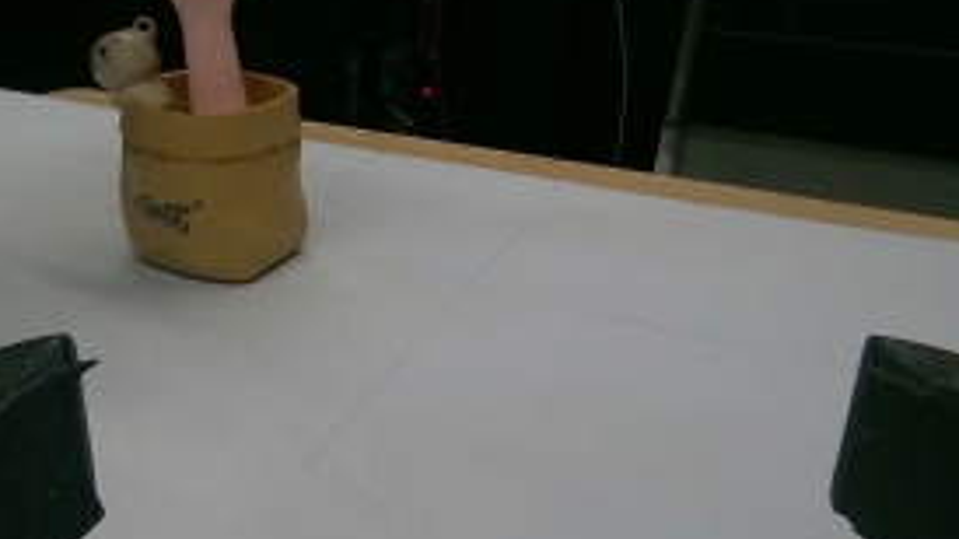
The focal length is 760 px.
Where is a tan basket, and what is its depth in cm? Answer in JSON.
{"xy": [211, 166], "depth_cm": 30.9}
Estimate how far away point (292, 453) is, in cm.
24.1
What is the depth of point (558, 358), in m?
0.29
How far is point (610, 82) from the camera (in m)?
1.68
